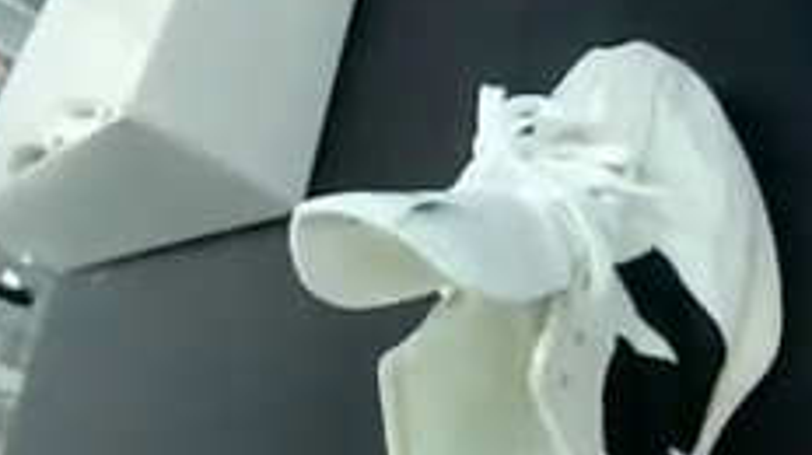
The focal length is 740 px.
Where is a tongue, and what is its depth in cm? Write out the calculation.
Pixel: (369, 250)
Edges: (292, 252), (568, 243)
Apparent size = sqrt((568 - 292)**2 + (252 - 243)**2) = 276 px
True size ~ 8.2 cm
Distance from the camera = focal length * true size / apparent size = 740 * 8.2 / 276 = 22.0 cm
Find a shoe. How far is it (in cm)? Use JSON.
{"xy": [596, 260], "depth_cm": 21.5}
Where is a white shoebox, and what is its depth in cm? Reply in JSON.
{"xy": [159, 110], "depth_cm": 40.2}
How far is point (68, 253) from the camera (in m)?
0.67
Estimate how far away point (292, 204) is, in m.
0.48
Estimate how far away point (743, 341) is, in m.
0.24
